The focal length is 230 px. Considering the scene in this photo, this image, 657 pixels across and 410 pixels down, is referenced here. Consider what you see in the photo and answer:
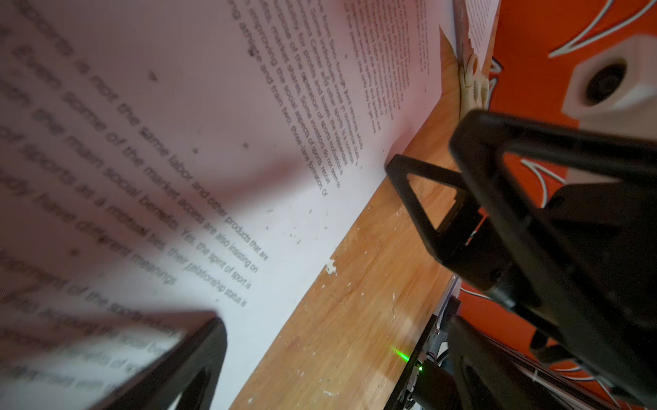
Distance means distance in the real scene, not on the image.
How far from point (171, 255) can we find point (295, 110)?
2.54 inches

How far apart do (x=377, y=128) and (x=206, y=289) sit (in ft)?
0.381

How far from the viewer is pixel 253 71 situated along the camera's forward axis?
0.076 m

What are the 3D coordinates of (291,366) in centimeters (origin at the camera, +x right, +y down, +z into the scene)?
(-2.3, 9.0, 13.1)

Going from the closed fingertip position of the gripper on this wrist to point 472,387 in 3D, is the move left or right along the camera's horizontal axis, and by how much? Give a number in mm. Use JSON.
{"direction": "right", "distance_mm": 52}

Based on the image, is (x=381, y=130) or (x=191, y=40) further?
(x=381, y=130)

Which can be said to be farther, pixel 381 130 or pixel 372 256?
pixel 372 256

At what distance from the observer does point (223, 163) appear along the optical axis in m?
0.076

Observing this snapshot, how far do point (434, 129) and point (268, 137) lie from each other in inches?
6.87

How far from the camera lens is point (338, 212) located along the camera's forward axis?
130 mm

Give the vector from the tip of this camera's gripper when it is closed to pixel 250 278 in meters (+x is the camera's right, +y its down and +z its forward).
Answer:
(-0.033, -0.020, 0.001)

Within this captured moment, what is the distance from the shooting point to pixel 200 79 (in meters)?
0.065

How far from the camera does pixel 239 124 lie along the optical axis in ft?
0.252

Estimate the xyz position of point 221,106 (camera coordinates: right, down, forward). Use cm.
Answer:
(-3.4, -2.7, 7.2)

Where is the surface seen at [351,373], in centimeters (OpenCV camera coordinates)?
(1.7, 14.2, 19.8)

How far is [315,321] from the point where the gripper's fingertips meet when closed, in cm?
4.9

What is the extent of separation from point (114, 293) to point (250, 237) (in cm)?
4.0

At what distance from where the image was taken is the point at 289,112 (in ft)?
0.298

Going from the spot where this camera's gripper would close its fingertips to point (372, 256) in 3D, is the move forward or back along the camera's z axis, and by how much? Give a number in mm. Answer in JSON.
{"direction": "forward", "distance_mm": 81}

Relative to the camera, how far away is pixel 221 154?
0.246ft

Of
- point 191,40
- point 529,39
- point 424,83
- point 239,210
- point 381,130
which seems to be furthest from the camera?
point 529,39

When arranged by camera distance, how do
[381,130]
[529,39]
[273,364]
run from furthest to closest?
1. [529,39]
2. [381,130]
3. [273,364]

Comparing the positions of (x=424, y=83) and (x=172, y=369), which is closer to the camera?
(x=172, y=369)

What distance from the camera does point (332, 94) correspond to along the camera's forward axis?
0.105m

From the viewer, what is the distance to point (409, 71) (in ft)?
0.499

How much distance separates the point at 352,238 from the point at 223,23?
0.117 meters

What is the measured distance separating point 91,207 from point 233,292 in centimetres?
5.2
